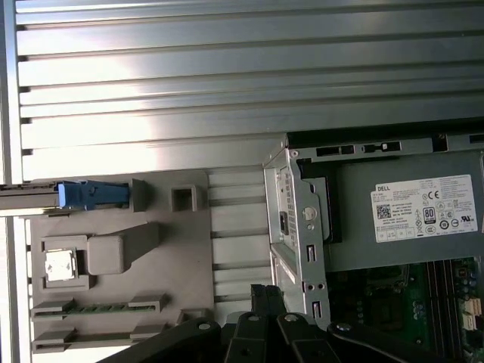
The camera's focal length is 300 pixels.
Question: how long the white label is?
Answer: around 77mm

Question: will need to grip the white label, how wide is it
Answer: around 42mm

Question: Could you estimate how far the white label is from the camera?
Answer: around 219mm

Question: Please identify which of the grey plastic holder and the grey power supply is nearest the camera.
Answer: the grey power supply

